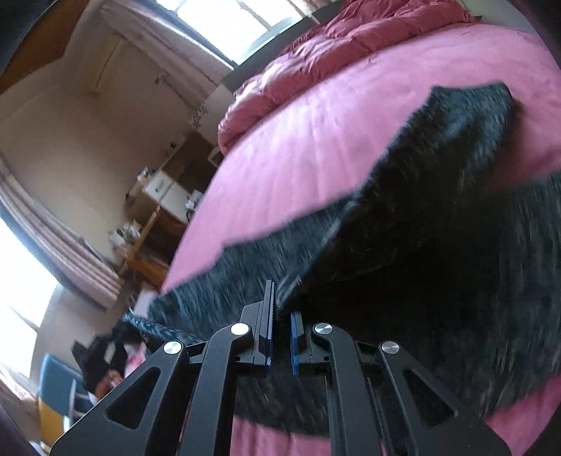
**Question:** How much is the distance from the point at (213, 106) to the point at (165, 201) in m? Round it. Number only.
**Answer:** 1.0

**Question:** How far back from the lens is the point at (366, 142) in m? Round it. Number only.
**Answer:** 0.3

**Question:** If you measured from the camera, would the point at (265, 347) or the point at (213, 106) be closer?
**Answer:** point at (265, 347)

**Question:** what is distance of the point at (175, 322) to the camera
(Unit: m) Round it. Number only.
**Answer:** 0.4

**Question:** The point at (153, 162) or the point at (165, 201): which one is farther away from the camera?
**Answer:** point at (153, 162)

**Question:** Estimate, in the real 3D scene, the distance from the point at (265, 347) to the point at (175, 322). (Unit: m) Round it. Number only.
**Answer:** 0.4

